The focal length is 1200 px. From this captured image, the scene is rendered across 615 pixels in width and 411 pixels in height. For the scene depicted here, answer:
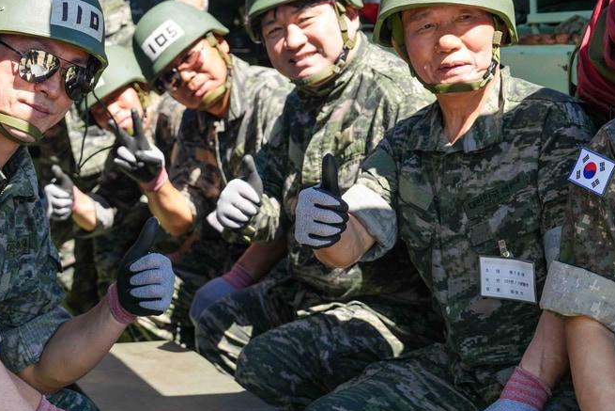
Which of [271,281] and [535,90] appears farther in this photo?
[271,281]

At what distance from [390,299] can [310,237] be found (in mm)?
765

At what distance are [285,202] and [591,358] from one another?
1.88 meters

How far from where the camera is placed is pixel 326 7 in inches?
163

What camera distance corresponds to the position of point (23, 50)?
324 cm

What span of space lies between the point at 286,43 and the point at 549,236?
1.39 metres

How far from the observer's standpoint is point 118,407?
340 centimetres

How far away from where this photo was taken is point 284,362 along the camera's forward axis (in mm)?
3903

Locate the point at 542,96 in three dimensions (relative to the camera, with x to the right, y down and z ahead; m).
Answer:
(0.67, -0.31, 3.44)

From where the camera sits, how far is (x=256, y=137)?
4637 mm

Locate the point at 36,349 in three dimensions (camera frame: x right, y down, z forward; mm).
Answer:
(-691, 365, 3049)

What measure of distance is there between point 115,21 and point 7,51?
8.82 ft

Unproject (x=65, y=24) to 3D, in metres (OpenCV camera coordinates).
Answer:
(-0.66, -0.49, 3.21)

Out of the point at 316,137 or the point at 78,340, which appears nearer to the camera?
the point at 78,340

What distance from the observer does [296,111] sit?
431 centimetres

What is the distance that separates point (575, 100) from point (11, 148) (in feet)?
5.25

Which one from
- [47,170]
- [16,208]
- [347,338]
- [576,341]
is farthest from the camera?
[47,170]

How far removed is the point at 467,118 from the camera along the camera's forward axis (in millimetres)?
3463

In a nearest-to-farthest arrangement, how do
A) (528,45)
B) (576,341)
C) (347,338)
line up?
(576,341) < (347,338) < (528,45)

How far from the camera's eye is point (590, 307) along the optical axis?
2.69 metres

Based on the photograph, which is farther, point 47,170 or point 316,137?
point 47,170

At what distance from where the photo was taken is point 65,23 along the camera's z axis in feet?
10.5

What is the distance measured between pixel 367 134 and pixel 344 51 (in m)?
0.33
